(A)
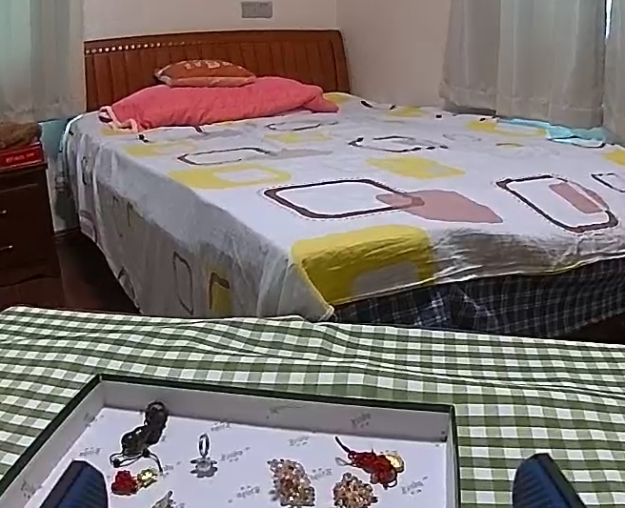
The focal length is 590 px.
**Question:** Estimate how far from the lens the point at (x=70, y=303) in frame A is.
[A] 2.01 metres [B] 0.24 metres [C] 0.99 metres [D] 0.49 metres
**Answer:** [A] 2.01 metres

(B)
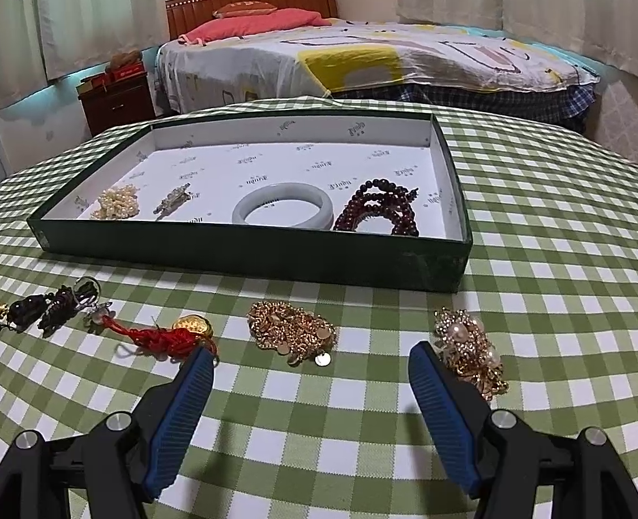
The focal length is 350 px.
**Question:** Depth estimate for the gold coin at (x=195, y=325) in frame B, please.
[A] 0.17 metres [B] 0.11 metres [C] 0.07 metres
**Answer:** [A] 0.17 metres

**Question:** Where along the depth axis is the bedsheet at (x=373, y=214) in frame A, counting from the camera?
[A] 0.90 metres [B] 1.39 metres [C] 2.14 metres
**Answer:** [A] 0.90 metres

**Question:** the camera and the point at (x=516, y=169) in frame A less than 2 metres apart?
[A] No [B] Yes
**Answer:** [B] Yes

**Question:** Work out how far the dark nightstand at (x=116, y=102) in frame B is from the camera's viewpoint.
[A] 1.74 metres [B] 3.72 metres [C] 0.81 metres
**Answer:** [A] 1.74 metres

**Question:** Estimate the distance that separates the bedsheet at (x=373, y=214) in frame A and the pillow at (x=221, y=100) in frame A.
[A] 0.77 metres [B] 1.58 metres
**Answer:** [B] 1.58 metres

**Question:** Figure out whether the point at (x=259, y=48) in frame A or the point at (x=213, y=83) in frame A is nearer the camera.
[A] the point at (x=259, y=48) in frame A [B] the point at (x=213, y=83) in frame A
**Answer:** [B] the point at (x=213, y=83) in frame A

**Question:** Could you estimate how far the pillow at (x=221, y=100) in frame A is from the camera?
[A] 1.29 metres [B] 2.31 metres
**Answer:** [B] 2.31 metres

